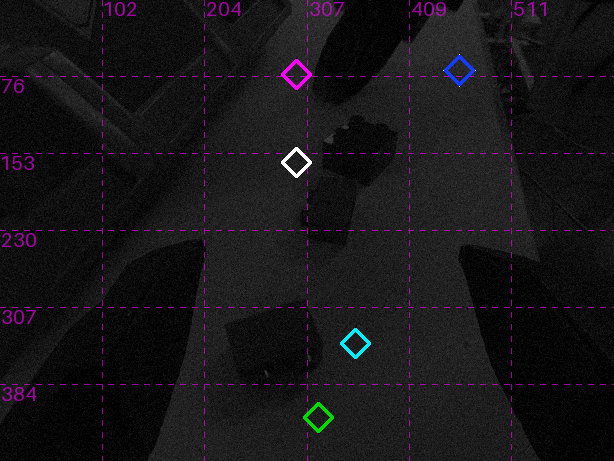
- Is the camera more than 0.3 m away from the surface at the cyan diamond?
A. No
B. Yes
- A
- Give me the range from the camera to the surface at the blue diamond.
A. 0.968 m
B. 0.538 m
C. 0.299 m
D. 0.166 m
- C
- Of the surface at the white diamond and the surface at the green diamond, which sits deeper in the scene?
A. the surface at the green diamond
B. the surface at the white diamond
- B
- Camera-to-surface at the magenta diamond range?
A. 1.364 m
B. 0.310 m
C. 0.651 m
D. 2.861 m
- B
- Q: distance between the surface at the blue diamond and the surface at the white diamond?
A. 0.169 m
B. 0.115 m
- A
